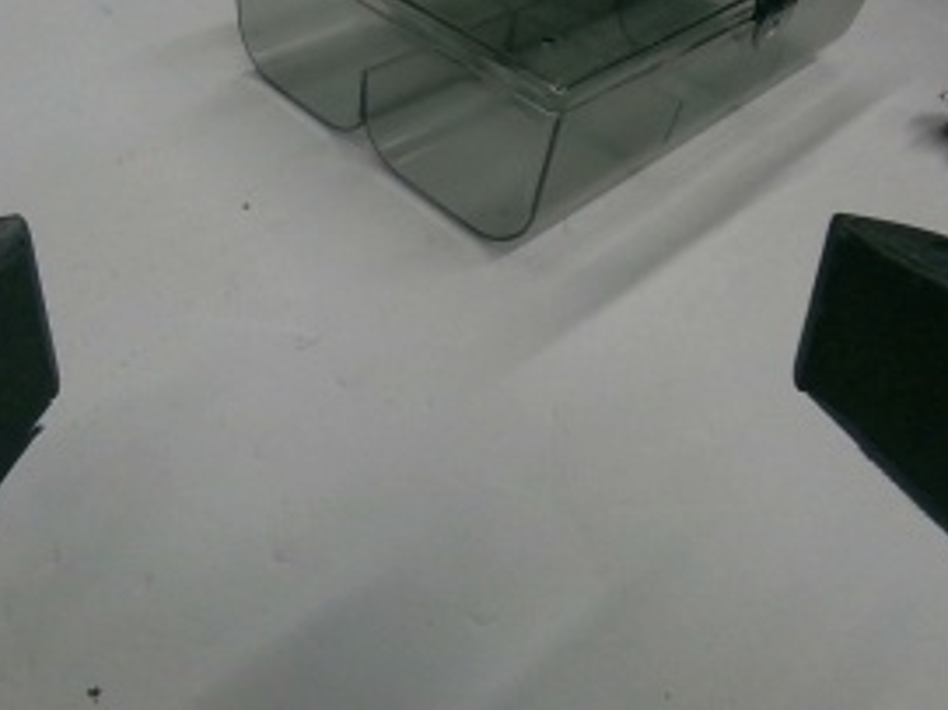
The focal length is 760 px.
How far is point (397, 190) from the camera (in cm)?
21.1
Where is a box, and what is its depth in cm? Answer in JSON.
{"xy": [474, 54], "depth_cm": 17.4}
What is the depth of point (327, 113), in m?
0.226
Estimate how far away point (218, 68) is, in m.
0.247
